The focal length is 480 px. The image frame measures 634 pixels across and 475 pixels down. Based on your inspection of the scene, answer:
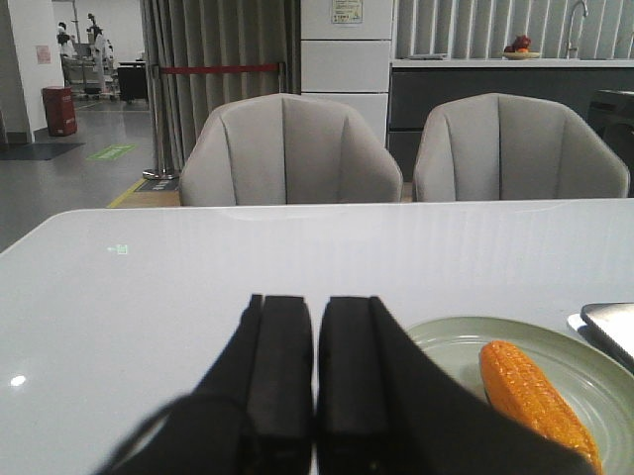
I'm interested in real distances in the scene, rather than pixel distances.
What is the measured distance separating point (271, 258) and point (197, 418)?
1.977 ft

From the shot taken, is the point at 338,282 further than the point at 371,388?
Yes

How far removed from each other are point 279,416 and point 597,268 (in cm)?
66.2

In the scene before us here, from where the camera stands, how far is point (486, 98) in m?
1.229

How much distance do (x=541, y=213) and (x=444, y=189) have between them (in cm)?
32.5

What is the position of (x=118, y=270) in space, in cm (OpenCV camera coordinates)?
(-26.0, 7.2, 63.6)

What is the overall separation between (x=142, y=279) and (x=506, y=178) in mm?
931

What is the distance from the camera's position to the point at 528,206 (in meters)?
0.877

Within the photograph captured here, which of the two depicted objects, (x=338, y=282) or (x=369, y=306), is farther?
(x=338, y=282)

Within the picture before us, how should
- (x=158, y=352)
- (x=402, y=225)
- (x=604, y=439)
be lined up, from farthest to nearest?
(x=402, y=225) → (x=158, y=352) → (x=604, y=439)

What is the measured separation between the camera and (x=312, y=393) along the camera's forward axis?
0.273 feet

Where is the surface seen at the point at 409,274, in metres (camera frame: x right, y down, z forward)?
(0.117, 0.076, 0.618)

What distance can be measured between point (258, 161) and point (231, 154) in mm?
66

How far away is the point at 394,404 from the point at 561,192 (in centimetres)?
123.5

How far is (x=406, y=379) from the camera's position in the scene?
7.9 cm

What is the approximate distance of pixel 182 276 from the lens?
2.030 ft

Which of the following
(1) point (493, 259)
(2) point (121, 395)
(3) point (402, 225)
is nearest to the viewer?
(2) point (121, 395)

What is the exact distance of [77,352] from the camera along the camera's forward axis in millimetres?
463

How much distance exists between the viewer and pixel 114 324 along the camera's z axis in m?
0.512

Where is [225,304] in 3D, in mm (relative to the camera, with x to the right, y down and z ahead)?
(-104, 101, 549)

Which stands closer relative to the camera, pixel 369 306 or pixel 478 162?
pixel 369 306

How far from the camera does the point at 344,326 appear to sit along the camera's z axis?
10.1 cm

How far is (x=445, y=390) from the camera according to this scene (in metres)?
0.076
